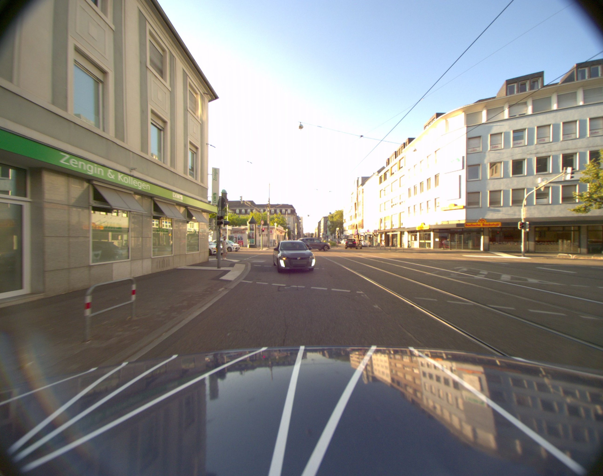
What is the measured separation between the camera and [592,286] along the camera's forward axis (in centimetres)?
731

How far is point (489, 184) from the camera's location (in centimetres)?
2298

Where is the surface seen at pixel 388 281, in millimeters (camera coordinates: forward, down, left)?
(8113, 1557, -3302)

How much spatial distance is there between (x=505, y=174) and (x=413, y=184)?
11.5m

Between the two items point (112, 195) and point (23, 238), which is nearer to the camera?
point (23, 238)

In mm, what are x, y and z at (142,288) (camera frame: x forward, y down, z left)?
(6936, 1588, 5252)

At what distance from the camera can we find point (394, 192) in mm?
40460

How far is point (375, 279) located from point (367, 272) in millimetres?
1641

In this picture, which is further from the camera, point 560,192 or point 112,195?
point 560,192

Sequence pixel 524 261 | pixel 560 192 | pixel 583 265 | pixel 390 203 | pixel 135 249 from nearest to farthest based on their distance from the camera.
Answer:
pixel 135 249
pixel 583 265
pixel 524 261
pixel 560 192
pixel 390 203

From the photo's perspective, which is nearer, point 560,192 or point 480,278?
point 480,278

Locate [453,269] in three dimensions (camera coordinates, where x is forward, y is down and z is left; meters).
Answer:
(11.23, 1.53, -8.01)

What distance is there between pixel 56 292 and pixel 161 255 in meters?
4.15

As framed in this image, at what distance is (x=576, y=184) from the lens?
20275 mm

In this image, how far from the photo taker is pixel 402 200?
3685cm

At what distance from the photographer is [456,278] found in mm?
8667

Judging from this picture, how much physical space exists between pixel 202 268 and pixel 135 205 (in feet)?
16.0

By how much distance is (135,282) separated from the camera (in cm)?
780

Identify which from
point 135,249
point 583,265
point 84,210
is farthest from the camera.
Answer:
point 583,265

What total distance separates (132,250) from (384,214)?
149 ft

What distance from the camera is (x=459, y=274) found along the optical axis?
373 inches

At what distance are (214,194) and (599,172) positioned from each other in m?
31.1

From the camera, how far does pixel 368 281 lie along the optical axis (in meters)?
8.02
